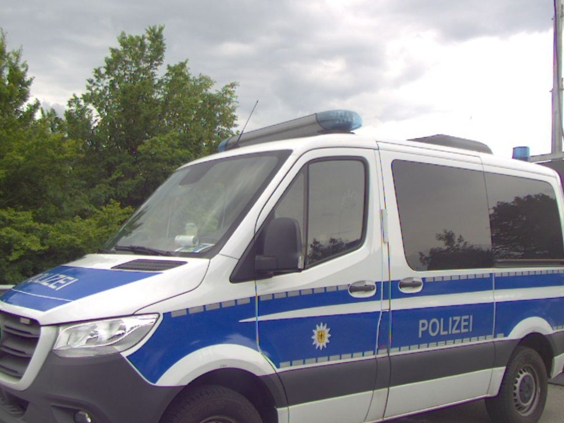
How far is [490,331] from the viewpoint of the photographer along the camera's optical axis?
188 inches

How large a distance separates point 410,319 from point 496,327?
93cm

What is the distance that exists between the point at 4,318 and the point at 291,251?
8.78 feet

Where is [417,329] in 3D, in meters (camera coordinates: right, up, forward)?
(0.97, -0.84, 4.27)

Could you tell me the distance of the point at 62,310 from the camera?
114 inches

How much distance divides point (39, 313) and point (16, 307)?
0.25 meters

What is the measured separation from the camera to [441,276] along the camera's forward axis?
4.47 meters

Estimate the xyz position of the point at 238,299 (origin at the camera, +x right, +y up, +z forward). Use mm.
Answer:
(-257, -493, 3296)

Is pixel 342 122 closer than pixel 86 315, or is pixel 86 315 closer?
pixel 86 315

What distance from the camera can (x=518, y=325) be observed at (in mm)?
5101

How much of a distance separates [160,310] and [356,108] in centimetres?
206

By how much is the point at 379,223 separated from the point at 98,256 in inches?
75.5

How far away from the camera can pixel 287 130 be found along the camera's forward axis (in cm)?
392

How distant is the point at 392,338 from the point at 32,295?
2.48 meters

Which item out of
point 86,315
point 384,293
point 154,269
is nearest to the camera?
point 86,315

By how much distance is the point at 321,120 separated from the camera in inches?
162

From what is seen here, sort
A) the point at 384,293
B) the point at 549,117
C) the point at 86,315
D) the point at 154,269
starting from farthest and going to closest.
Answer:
the point at 549,117 → the point at 384,293 → the point at 154,269 → the point at 86,315

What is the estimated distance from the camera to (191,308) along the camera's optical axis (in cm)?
309

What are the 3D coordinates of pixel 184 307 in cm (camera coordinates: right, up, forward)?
(-54, -50, 307)

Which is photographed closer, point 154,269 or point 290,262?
point 154,269

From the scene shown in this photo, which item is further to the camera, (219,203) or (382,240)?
(219,203)

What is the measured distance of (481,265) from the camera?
4.82 m

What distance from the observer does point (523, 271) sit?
17.3 feet
